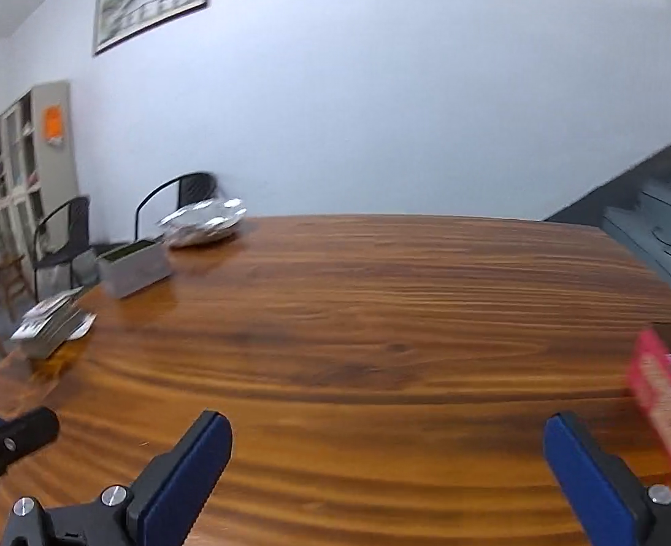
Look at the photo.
Can you tell me which is farther away, point (210, 354) or point (116, 302)?
point (116, 302)

If I'm looking through this camera, how far away is point (358, 308)?
439 mm

how far away is point (600, 155) from the camera in this shot
1515 mm

Please report the distance between the lens and point (103, 239).
2771 mm

Find out if point (332, 380) is farther than 400 mm from the camera
Write 1 for yes and 0 for no.
0

Along the viewing direction, how far away is point (379, 74)?
1736 mm

Q: distance between point (116, 302) and point (103, 239)?
2808 mm

